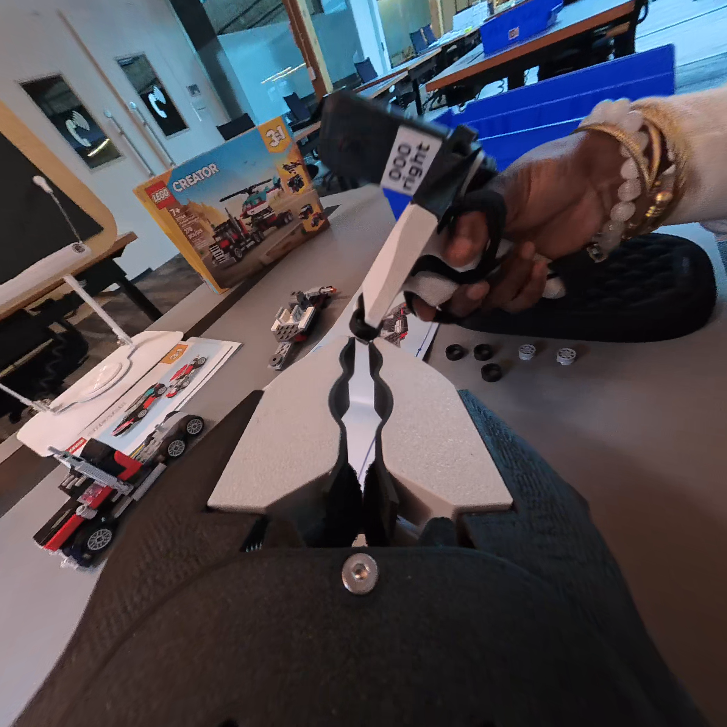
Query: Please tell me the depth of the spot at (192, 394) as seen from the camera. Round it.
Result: About 36 centimeters from the camera.
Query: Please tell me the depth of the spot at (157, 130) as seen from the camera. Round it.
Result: About 398 centimeters from the camera.
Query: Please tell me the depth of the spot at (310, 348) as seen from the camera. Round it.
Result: About 34 centimeters from the camera.
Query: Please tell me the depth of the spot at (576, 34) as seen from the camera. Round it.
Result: About 117 centimeters from the camera.
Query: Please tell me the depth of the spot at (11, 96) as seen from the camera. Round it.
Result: About 296 centimeters from the camera.
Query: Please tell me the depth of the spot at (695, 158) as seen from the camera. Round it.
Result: About 17 centimeters from the camera.
